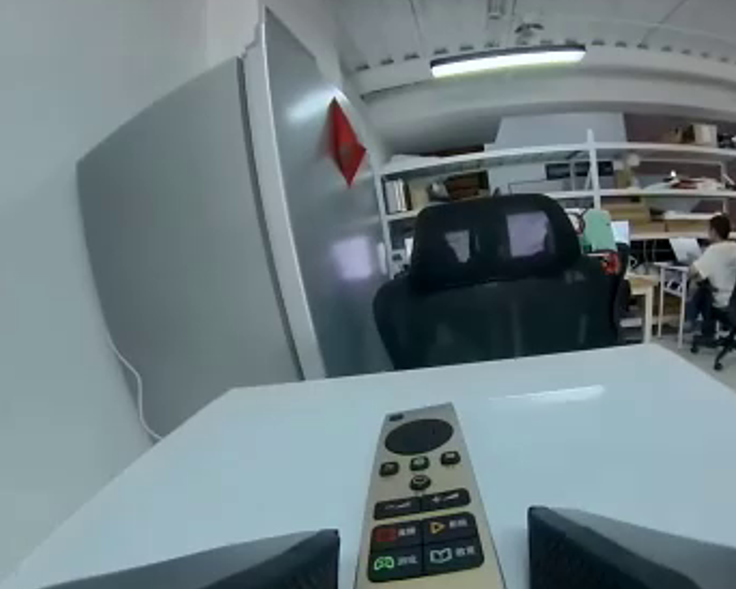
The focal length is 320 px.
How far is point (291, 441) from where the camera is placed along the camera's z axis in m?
0.218

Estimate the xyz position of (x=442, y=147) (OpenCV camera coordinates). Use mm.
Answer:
(844, -1822, 3831)

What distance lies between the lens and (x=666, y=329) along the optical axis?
231.3 cm

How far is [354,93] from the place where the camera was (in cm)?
282.9

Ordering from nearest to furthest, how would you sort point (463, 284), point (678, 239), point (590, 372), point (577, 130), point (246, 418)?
point (590, 372)
point (246, 418)
point (463, 284)
point (678, 239)
point (577, 130)

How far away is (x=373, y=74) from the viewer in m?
2.849

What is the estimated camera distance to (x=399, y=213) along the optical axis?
284.3 centimetres

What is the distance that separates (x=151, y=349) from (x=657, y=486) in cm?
80.7

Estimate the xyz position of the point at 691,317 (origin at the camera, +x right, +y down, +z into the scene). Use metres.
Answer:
(2.827, 0.064, 2.018)

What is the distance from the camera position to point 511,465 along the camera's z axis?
13.7cm

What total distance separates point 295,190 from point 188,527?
0.470m

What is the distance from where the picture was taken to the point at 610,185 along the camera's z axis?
2.555 m

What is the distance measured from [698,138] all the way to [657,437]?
375.4 centimetres

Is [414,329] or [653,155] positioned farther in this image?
[653,155]

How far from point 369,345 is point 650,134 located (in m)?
4.122

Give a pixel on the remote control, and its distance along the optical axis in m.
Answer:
(425, 557), 0.078 m

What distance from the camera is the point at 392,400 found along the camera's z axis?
24.7 centimetres
